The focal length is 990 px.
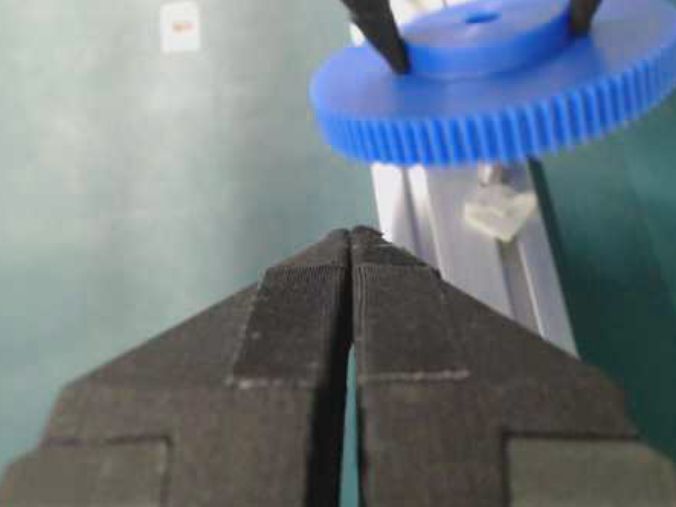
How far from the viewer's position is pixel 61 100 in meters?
0.453

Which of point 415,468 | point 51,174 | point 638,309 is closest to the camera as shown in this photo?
point 415,468

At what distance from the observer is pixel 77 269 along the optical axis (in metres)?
0.403

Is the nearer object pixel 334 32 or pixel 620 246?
pixel 620 246

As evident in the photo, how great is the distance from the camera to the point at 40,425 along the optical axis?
0.368 meters

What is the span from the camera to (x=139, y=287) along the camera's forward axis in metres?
0.394

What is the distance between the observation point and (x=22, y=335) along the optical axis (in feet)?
1.279

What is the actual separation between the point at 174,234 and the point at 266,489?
0.337 m

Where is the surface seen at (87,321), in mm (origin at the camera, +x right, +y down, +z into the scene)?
(-97, 26, 389)

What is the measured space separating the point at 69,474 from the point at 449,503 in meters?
0.029

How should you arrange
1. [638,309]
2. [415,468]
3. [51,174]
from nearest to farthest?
[415,468]
[638,309]
[51,174]

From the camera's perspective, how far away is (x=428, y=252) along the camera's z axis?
1.209 feet

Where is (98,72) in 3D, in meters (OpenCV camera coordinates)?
(-0.110, -0.083, 0.459)

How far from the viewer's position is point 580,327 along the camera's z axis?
36.0 centimetres

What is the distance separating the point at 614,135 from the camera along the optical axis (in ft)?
1.327

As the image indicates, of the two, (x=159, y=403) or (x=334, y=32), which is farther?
(x=334, y=32)

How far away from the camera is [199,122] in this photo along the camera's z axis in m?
0.436

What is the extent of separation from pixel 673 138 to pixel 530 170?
6.2 centimetres

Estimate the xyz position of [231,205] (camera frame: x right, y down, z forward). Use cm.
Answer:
(-4.4, -2.0, 41.0)

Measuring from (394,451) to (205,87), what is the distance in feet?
1.259

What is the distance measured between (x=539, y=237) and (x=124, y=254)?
16.5 cm

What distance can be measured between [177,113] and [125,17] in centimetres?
6.9
